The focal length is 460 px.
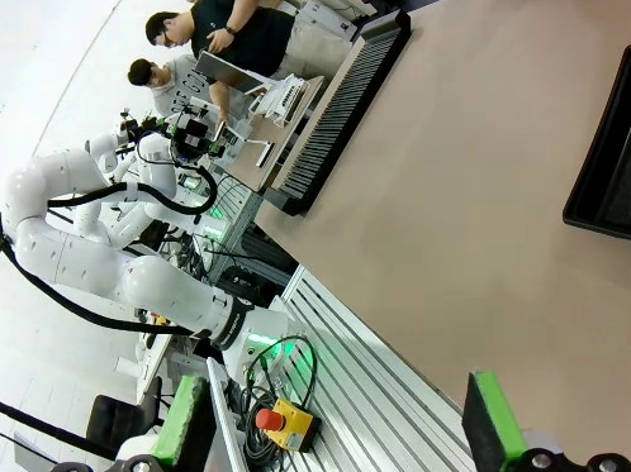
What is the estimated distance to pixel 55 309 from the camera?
4.509 metres

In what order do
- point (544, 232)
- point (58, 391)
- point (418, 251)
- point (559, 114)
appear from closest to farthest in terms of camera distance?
1. point (544, 232)
2. point (559, 114)
3. point (418, 251)
4. point (58, 391)

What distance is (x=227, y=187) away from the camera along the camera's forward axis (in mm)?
2627

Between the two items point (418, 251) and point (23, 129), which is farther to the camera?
point (23, 129)

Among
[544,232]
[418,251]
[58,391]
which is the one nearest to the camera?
[544,232]

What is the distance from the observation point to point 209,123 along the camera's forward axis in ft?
3.518

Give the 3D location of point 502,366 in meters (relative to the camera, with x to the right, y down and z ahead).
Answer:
(0.155, 0.107, 0.344)

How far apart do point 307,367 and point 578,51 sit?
0.753 m

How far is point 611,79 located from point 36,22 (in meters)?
5.441

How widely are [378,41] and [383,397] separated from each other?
72.7 cm

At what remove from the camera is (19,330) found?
3.708 m

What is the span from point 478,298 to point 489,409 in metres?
0.320

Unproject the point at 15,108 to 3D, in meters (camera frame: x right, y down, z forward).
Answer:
(-3.367, -1.469, 4.211)

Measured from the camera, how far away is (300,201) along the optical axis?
87.2 cm

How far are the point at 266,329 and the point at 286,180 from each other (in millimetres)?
339

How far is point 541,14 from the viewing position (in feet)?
1.653

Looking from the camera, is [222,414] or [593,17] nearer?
[593,17]

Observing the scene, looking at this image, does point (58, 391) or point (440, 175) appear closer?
point (440, 175)

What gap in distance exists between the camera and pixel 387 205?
638 mm

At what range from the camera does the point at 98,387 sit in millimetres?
3773

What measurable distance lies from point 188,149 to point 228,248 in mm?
1067

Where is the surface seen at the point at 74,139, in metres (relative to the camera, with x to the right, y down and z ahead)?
(-2.740, -1.113, 4.608)

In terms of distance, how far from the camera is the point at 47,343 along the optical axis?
3.853m
